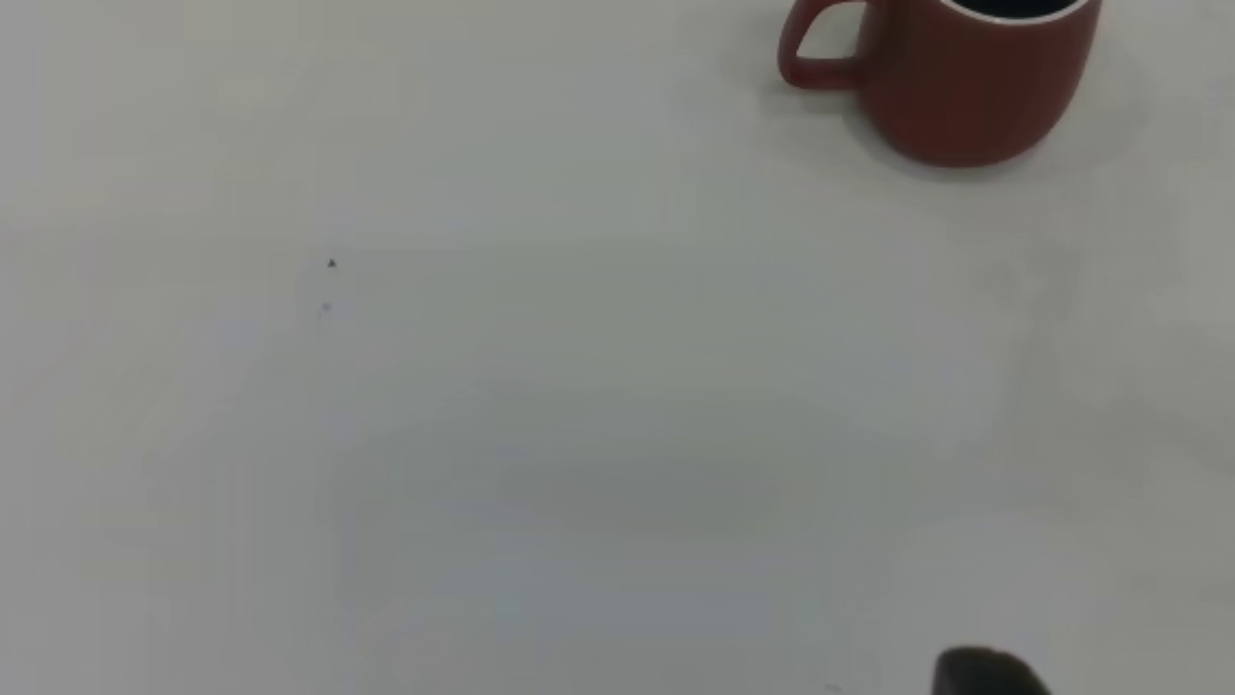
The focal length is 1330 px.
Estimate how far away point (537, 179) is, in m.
0.567
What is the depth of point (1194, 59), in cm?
59.6
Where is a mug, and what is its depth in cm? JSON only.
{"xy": [960, 85], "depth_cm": 52.7}
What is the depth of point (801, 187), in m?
0.566
